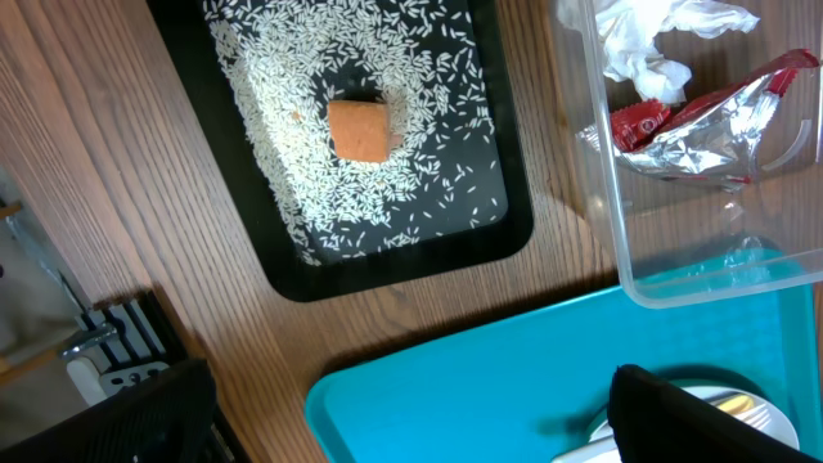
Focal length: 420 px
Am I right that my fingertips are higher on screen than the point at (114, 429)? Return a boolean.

True.

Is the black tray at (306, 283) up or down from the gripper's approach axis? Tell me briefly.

Shift down.

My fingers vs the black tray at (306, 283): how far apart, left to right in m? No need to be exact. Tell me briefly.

Should be 0.08 m to the left.

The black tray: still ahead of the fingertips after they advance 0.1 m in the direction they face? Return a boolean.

true

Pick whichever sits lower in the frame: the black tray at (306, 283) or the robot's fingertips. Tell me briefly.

The robot's fingertips are lower in the frame.

